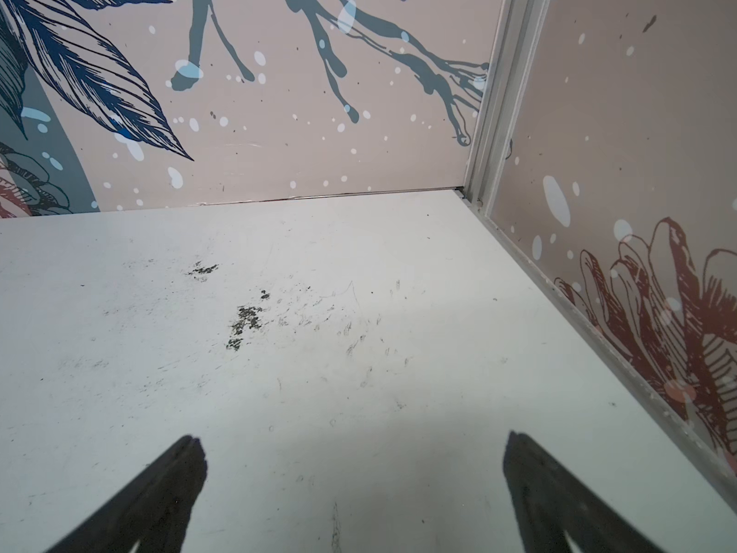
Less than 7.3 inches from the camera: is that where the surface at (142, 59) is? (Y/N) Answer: N
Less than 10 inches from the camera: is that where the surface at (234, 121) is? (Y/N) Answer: N
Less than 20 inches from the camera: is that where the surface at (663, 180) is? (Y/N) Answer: Y
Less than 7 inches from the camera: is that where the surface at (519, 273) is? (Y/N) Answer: N
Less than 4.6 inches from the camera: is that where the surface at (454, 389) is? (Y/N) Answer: N
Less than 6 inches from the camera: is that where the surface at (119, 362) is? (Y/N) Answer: N
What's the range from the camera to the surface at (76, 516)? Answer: I'd say 6.3 inches.
